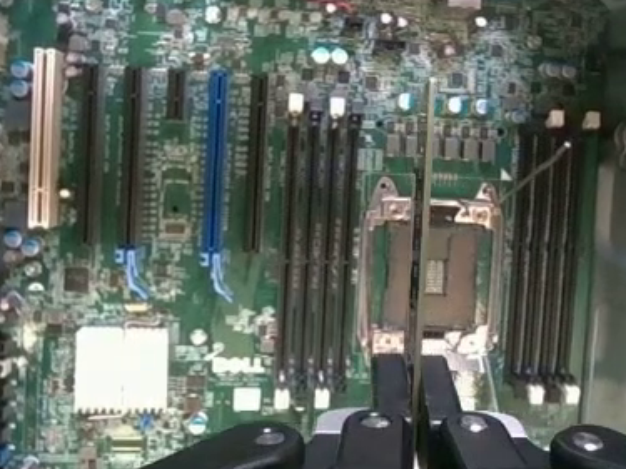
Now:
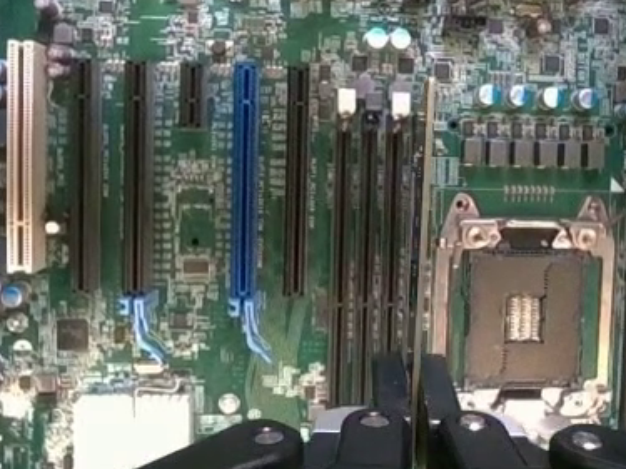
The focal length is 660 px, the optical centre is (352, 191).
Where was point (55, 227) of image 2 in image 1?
[67, 194]
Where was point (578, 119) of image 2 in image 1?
[476, 122]
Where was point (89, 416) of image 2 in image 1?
[87, 343]
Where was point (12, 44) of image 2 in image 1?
[38, 51]
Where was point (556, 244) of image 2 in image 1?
[458, 219]
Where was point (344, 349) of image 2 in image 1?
[290, 297]
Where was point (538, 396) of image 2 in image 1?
[441, 337]
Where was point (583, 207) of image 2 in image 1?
[479, 191]
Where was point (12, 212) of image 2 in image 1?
[34, 181]
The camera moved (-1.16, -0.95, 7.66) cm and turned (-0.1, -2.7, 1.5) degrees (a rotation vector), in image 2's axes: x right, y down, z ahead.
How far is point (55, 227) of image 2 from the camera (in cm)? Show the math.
In image 1: (67, 194)
Lens distortion: small
With the camera's turn undone = (67, 194) rotated by (0.1, 2.7, -1.5) degrees = (103, 200)
Shift in x = 103 - 55 = 48 px
Pixels from centre = 103 - 352 = -249 px
Depth = (focal length · move right - pixels from centre · move ahead) / shift = (660 · (-1.16) - (-249) · 7.66) / 48 = (-765.6 - (-1907.34)) / 48 = 1141.74 / 48 = 23.8 cm
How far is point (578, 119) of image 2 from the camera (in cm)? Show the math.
In image 1: (476, 122)
Lens distortion: small
With the camera's turn undone = (476, 122) rotated by (0.1, 2.7, -1.5) degrees = (507, 116)
Shift in x = 507 - 578 = -71 px
Pixels from centre = 507 - 352 = 155 px
Depth = (focal length · move right - pixels from centre · move ahead) / shift = (660 · (-1.16) - 155 · 7.66) / (-71) = (-765.6 - 1187.3) / (-71) = -1952.9 / (-71) = 27.5 cm
